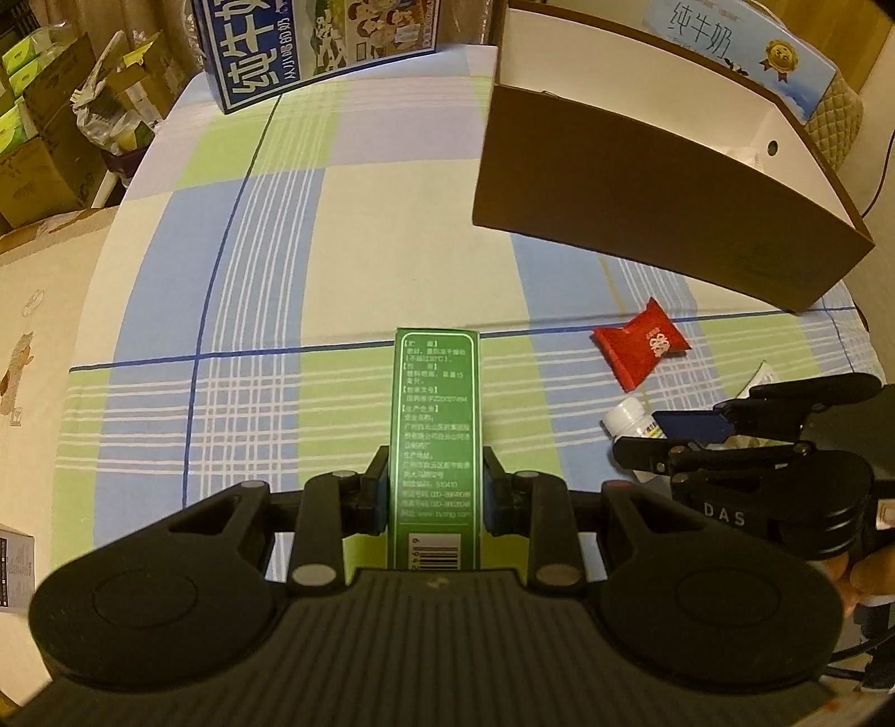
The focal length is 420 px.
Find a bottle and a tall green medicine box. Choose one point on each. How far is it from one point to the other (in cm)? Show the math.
Bottle: at (626, 417), depth: about 21.9 cm
Tall green medicine box: at (437, 403), depth: about 13.3 cm
Gap across the image: about 11.0 cm
Depth gap = 21.9 - 13.3 = 8.6 cm
Total distance = sqrt(gap across the image^2 + depth gap^2) = sqrt(11.0^2 + 8.6^2) = 14.0 cm
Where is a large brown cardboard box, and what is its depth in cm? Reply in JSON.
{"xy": [643, 212], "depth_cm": 25.0}
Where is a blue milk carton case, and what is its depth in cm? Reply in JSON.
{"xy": [279, 50], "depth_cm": 32.7}
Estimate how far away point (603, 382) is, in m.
0.25
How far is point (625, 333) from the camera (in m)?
0.25
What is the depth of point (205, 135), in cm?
34.0
